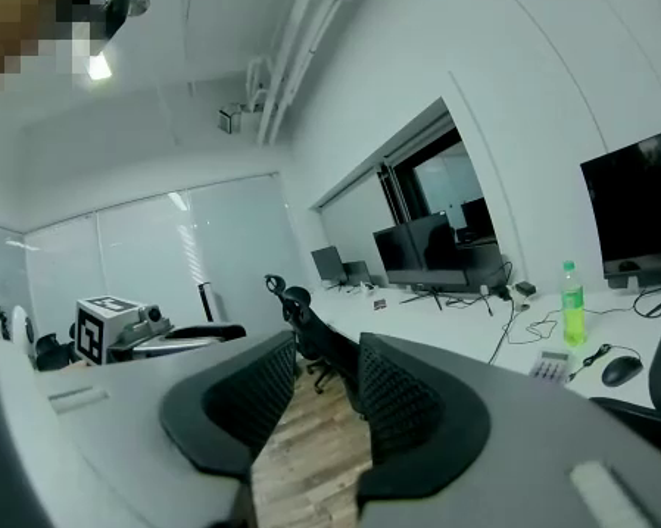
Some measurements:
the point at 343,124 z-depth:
5.4ft
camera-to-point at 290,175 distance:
9.1ft
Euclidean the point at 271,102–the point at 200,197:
4.5ft
